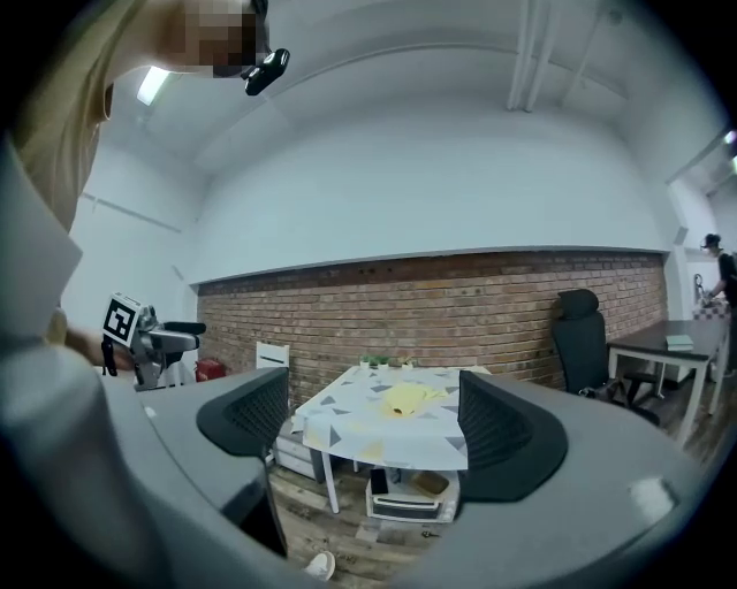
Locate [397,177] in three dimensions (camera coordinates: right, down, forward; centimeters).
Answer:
(18.0, -72.2, 101.3)

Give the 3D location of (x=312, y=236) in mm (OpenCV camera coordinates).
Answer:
(-393, -352, 1121)

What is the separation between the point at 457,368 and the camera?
0.881 metres

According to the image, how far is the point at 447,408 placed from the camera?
501 mm

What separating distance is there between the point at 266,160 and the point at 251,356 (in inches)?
77.89

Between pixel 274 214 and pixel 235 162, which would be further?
pixel 235 162

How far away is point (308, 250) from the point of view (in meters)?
1.117

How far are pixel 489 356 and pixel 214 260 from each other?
2.512m

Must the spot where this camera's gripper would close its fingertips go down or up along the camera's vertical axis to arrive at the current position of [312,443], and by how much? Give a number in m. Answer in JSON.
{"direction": "down", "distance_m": 0.460}

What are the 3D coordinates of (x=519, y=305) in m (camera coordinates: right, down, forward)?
(0.904, 0.106, 0.852)

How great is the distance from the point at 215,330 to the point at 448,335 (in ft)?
7.400

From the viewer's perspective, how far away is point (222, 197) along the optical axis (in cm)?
159.5

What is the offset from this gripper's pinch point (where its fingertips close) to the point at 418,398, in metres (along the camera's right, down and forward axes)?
(0.198, 0.385, 0.496)

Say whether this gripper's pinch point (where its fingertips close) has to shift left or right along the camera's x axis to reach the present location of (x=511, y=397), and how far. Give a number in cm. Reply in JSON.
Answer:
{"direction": "right", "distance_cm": 5.5}

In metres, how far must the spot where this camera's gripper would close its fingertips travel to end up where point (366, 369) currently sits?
0.978

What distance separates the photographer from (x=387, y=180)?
103.0cm

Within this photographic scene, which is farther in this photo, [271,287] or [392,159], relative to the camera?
[271,287]

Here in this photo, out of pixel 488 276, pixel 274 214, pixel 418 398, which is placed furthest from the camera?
pixel 274 214

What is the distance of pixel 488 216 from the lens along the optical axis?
2.752ft

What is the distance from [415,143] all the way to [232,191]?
200.8cm

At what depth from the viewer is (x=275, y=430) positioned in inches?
2.58

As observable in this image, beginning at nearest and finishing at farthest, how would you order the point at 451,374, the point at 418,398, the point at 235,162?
1. the point at 418,398
2. the point at 451,374
3. the point at 235,162

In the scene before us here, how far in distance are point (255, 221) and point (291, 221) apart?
18.26 inches

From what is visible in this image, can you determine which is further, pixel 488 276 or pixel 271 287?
pixel 271 287

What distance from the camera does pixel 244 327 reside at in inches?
54.51

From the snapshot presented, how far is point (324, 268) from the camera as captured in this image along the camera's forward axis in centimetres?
123.1

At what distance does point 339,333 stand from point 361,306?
23.6 centimetres
